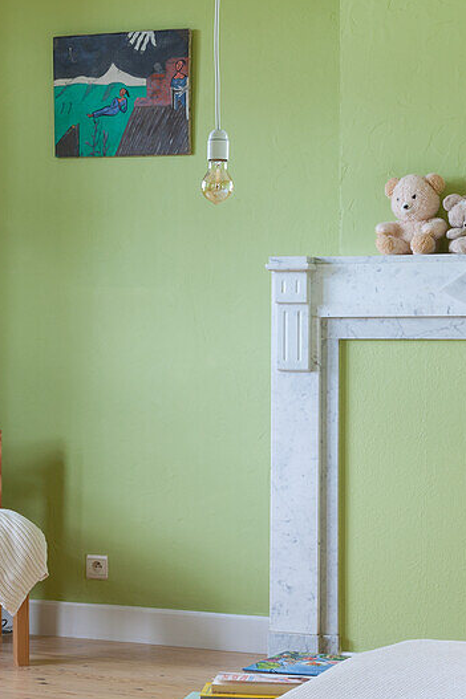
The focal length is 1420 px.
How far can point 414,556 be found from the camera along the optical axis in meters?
4.34

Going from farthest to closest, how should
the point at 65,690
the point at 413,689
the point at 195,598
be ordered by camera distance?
1. the point at 195,598
2. the point at 65,690
3. the point at 413,689

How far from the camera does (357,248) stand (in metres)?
4.56

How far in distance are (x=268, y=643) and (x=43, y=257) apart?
1613 millimetres

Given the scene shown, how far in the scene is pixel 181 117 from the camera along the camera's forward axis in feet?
16.3

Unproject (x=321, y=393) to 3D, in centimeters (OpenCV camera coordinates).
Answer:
(28, 14, 446)

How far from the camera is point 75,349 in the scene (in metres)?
5.14

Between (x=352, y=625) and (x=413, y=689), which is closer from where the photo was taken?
(x=413, y=689)

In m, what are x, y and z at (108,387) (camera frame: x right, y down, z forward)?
(-0.45, 0.14, 5.10)

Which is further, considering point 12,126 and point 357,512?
point 12,126

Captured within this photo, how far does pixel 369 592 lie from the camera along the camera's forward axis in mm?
4390

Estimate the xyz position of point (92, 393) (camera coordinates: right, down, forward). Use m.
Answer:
(-0.51, 0.16, 5.12)

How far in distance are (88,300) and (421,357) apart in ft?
4.43

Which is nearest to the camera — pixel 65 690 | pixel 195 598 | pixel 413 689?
pixel 413 689

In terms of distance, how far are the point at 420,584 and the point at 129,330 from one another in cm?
142

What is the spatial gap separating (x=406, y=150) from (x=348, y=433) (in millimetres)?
903

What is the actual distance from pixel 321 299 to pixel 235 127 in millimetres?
813

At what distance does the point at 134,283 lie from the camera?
199 inches

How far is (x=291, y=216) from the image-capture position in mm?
4864

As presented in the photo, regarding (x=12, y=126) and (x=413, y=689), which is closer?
(x=413, y=689)

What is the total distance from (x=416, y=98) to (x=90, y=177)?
1.27 meters

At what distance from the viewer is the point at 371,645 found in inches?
173

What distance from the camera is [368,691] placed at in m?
2.53
